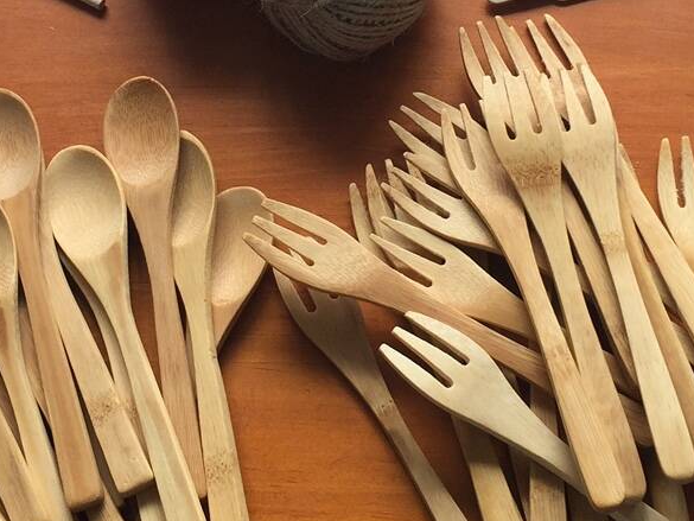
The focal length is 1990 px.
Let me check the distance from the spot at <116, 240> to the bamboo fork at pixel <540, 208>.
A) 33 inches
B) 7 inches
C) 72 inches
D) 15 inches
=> B) 7 inches
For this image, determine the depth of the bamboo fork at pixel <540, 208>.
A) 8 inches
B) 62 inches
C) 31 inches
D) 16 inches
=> C) 31 inches
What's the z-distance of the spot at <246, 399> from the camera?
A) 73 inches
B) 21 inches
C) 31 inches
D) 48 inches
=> C) 31 inches
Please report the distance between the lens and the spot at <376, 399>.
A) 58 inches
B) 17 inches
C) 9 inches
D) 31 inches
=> D) 31 inches
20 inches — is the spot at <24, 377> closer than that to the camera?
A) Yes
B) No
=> B) No
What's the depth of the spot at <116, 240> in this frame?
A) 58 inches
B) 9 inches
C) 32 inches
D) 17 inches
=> C) 32 inches
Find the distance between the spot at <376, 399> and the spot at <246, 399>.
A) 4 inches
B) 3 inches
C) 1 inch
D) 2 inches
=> D) 2 inches
